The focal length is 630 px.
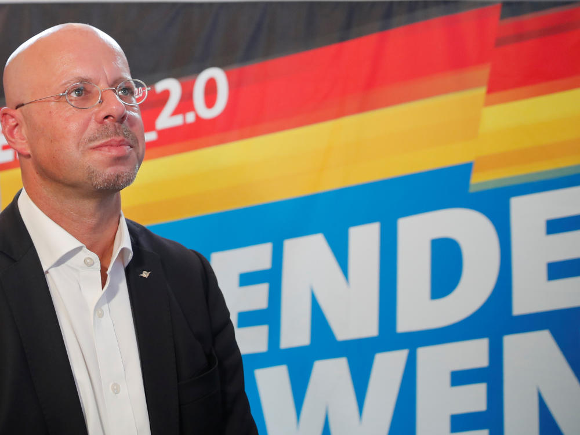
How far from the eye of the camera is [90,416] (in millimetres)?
1210

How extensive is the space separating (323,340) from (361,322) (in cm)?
17

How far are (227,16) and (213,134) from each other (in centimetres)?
52

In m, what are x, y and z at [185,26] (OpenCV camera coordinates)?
(-0.46, -0.84, 2.79)

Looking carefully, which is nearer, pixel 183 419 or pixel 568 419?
pixel 183 419

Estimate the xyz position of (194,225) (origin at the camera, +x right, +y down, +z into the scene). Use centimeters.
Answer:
(-41, 3, 275)

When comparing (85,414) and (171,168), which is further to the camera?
(171,168)

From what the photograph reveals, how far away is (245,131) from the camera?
9.00 feet

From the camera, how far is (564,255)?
2.53m

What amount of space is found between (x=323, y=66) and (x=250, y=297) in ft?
3.39

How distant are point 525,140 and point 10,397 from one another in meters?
2.15

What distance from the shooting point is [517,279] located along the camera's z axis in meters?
2.55

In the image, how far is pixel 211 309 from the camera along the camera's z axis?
1.50m

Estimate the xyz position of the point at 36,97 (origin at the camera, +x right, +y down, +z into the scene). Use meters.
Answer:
(-0.54, -0.25, 1.35)

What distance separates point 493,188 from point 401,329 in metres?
0.69

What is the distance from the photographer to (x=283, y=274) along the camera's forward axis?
267 cm

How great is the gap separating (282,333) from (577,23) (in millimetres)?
1763

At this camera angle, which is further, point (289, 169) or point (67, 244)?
point (289, 169)

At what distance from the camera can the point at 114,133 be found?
1.32 m

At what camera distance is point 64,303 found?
4.22 ft

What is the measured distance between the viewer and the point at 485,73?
2.62 m

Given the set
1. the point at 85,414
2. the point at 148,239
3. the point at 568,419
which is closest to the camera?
the point at 85,414

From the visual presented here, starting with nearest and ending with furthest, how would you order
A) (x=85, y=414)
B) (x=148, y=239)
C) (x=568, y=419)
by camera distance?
(x=85, y=414) → (x=148, y=239) → (x=568, y=419)
